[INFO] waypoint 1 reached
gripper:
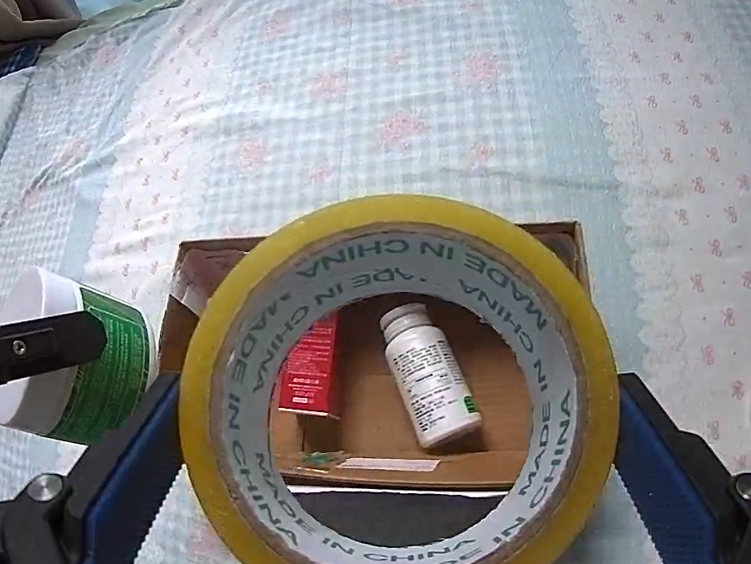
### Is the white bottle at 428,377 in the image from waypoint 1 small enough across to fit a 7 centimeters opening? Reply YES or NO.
YES.

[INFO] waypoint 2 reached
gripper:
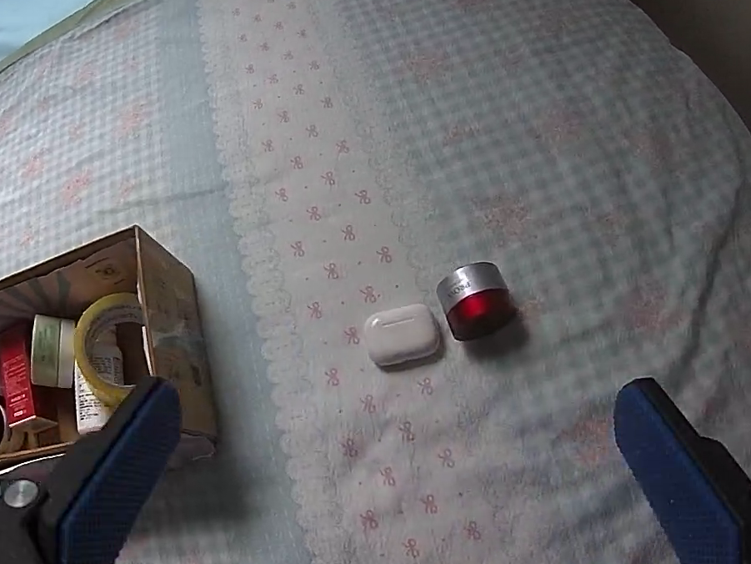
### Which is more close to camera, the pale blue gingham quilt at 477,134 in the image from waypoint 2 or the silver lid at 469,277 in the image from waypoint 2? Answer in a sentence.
That would be the silver lid.

